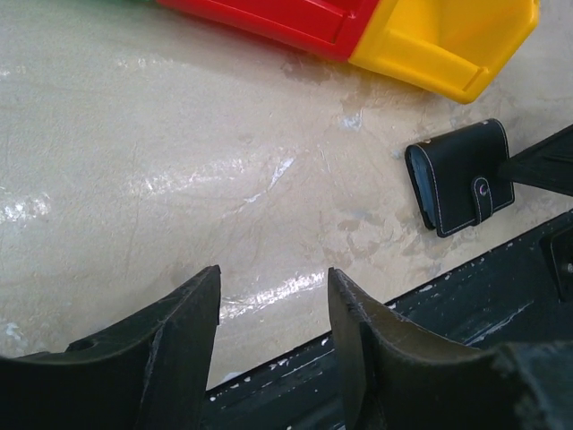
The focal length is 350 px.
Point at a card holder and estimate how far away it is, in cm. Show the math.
Location: (452, 166)
Opposite edges: (450, 133), (479, 223)
Apparent span = √((479 − 450)² + (223 − 133)²) = 95 px
Physical span ≈ 7.9 cm
Distance = focal length × physical span ÷ apparent span = 350 × 7.9 ÷ 95 = 29.1 cm
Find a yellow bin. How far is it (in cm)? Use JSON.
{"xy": [424, 44], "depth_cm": 23.5}
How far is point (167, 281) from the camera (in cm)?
20.1
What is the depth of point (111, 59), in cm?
19.5
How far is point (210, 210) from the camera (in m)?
0.214
